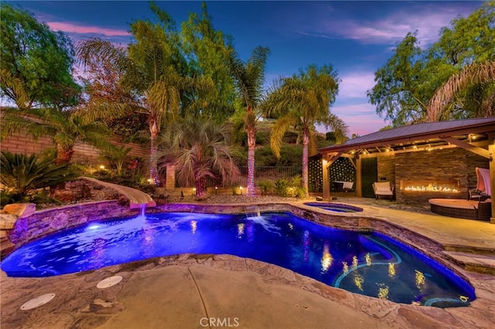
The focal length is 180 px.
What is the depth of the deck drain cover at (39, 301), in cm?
177.4
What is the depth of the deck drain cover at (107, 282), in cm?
209.2
